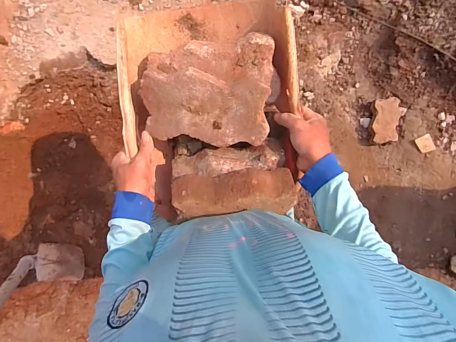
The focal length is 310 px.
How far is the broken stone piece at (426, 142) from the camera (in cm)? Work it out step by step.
Endpoints: (421, 136), (428, 152)
True size ≈ 8.3 cm
Size in pixels = √((428 - 421)² + (152 - 136)²) = 17 px
Distance from the camera = focal length × true size / size in pixels = 310 × 8.3 / 17 = 151.4 cm
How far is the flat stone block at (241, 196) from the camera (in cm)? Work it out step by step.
Endpoints: (170, 196), (296, 190)
True size ≈ 20.5 cm
Size in pixels = √((296 - 170)² + (196 - 190)²) = 126 px
Distance from the camera = focal length × true size / size in pixels = 310 × 20.5 / 126 = 50.4 cm
